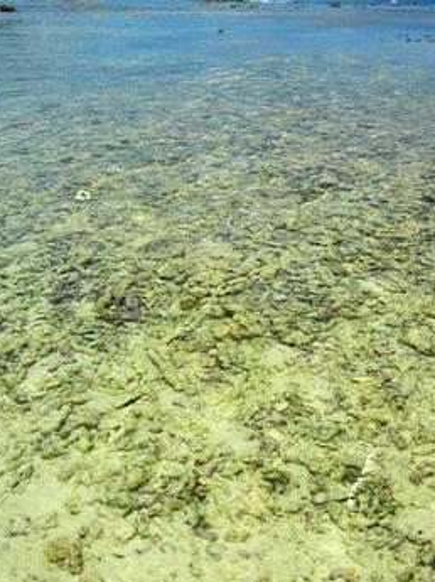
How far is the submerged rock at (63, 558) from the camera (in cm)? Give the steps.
Opposite edges: (45, 555), (83, 555)
Real size ~ 14.8 cm
Size in pixels = 83 - 45 = 38 px
Focal length ~ 510 px
Distance = focal length * real size / size in pixels = 510 * 14.8 / 38 = 198.6 cm
